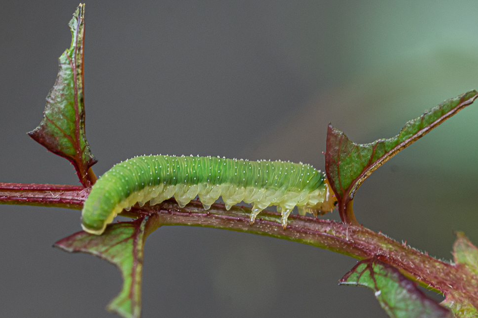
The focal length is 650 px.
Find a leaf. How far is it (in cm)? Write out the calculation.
Position in the image: (69, 107)
Edges: (79, 4), (79, 181)
Size in the image = 181 - 4 = 177 px
Actual size: about 1.3 cm
Distance from the camera = focal length * actual size / size in the image = 650 * 1.3 / 177 = 4.8 cm
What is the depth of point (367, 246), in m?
0.050
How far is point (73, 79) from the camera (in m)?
0.047
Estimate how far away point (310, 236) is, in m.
0.050
